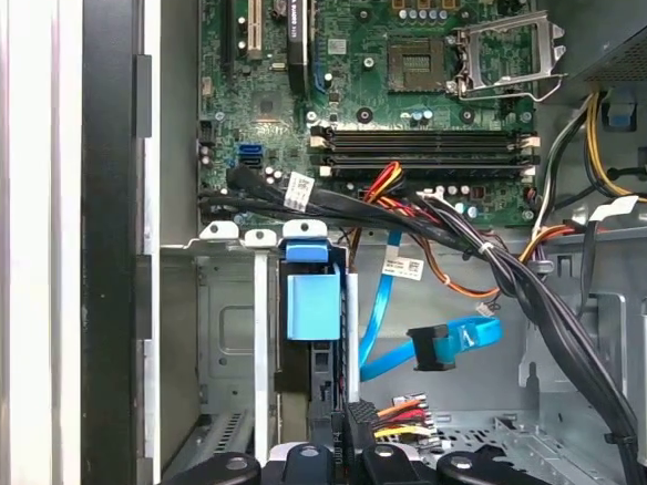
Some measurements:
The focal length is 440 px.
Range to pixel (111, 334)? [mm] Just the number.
155
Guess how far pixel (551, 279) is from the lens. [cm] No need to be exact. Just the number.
30
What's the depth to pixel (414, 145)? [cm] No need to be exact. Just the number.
31
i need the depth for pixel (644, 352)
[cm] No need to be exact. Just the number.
18
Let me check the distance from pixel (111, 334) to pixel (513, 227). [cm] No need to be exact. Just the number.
28
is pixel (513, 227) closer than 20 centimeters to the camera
no
